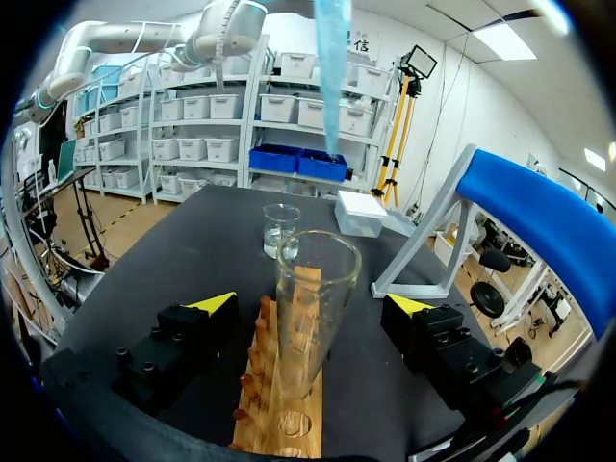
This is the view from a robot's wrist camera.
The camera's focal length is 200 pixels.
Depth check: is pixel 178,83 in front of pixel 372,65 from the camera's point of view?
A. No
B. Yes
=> B.
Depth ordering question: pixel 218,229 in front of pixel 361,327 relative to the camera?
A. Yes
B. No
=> B.
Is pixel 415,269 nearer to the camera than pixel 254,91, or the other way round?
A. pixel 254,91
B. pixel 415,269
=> B.
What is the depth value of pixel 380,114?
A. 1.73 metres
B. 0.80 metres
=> A.
